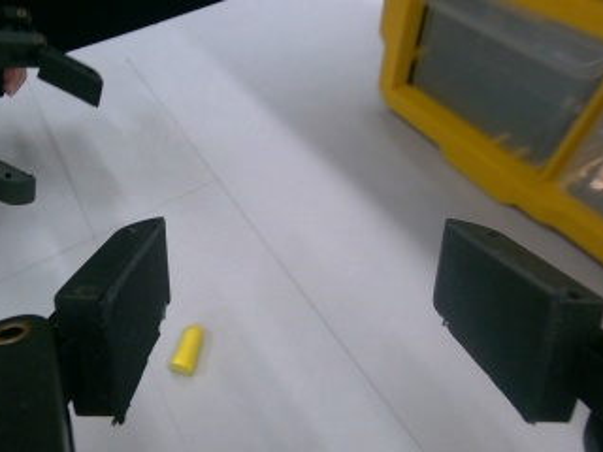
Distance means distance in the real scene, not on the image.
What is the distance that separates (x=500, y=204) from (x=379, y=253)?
0.089 metres

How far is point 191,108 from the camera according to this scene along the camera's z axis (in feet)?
1.106

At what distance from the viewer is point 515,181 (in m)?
0.256

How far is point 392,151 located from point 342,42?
6.07 inches

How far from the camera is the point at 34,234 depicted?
10.18 inches

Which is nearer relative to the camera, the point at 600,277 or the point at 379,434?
the point at 379,434

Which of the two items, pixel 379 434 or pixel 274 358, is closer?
pixel 379 434

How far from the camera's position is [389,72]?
0.306 meters

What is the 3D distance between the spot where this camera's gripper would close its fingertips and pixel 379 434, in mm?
125

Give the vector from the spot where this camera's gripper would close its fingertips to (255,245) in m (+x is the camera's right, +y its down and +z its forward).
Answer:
(-0.028, 0.004, 0.143)

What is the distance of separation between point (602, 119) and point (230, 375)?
0.730 feet

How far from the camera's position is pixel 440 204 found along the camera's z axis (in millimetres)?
275

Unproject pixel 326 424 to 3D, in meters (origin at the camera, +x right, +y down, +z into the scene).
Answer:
(0.012, 0.094, 0.195)

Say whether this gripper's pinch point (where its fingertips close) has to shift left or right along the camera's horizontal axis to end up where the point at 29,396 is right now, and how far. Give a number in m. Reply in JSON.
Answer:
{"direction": "left", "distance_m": 0.033}

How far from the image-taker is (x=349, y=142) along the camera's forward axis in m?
0.312

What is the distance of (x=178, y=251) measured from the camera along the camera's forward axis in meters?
0.253

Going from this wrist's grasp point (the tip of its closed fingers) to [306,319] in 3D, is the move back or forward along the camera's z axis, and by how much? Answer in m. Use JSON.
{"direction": "forward", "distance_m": 0.114}

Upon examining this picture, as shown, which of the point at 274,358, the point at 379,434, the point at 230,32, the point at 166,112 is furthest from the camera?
the point at 230,32

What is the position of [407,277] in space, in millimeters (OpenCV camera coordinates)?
(61, 30, 242)

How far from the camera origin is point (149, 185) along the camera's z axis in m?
0.285

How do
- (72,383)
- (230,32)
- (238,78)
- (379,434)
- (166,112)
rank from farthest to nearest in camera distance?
1. (230,32)
2. (238,78)
3. (166,112)
4. (379,434)
5. (72,383)

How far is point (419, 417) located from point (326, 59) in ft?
1.002

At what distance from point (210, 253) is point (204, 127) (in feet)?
0.399

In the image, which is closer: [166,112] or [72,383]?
[72,383]

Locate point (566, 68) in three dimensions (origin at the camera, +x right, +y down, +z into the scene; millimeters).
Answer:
(124, -74, 204)

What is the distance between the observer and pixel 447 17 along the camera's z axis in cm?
26.1

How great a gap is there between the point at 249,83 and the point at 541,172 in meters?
0.233
